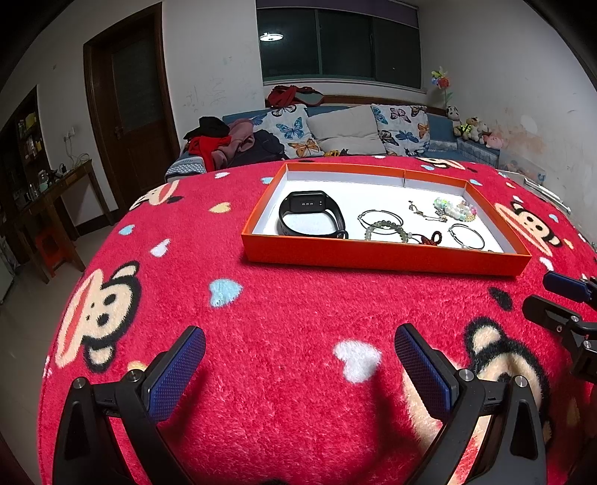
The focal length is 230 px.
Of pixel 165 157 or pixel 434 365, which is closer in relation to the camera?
pixel 434 365

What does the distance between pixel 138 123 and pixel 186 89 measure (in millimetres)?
585

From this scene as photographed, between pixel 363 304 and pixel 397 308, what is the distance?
0.100ft

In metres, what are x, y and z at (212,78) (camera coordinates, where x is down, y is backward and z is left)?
(-1.585, -1.444, 0.753)

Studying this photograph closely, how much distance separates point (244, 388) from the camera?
0.138 metres

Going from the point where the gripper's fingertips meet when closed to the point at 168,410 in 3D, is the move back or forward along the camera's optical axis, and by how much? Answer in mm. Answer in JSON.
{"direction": "back", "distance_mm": 70}

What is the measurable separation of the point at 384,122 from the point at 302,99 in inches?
29.93

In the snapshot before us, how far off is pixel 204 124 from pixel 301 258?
168.6 centimetres

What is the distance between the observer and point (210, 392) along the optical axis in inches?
5.32

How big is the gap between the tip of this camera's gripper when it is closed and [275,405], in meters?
0.064

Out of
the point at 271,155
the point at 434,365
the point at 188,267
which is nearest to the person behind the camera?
the point at 434,365

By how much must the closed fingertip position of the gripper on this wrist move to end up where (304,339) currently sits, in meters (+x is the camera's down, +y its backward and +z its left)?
(0.027, -0.037, -0.005)

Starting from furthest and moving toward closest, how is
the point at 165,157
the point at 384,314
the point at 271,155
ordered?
the point at 165,157 > the point at 271,155 > the point at 384,314

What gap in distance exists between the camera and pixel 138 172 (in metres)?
1.806

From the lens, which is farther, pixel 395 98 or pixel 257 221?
pixel 395 98

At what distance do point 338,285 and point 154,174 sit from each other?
241.7 centimetres

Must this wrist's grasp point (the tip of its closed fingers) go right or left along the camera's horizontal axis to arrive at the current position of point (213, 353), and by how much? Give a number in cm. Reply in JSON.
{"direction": "left", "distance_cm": 6.6}

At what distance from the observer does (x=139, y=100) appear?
1.390 meters

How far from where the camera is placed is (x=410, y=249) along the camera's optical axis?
193 millimetres

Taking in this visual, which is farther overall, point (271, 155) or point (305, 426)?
point (271, 155)

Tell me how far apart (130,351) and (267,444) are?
147mm

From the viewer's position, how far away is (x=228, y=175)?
18.09 inches

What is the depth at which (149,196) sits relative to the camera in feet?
1.417

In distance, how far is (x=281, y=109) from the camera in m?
1.584

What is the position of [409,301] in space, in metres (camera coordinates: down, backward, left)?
(0.038, -0.185, -0.099)

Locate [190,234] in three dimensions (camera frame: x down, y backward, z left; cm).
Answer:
(-3.4, -29.1, 14.9)

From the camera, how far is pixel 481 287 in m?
0.185
